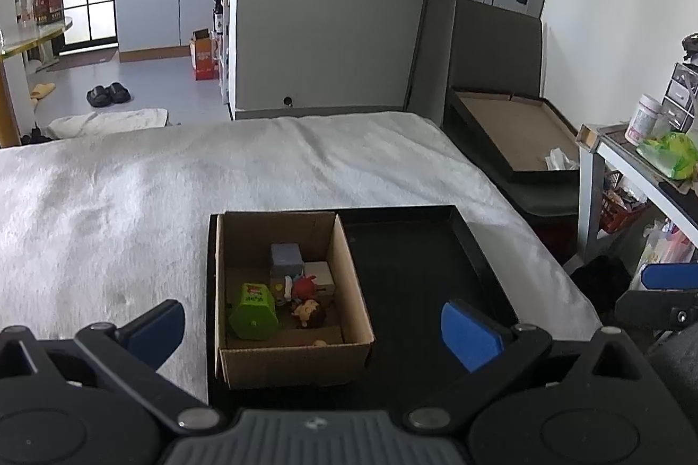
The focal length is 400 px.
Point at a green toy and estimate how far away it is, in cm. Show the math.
Location: (253, 318)
Edges: (253, 283), (253, 340)
Apparent size = 340 - 283 = 57 px
Real size ~ 6.3 cm
Distance from the camera = focal length * real size / apparent size = 400 * 6.3 / 57 = 44.2 cm
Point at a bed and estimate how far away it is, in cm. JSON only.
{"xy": [107, 216], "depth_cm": 57.5}
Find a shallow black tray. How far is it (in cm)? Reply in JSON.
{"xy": [426, 269], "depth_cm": 53.9}
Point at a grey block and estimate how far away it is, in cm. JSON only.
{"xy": [286, 256], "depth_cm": 46.9}
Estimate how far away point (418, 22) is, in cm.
165.3
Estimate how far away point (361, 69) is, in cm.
175.1
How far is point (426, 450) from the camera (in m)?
0.051
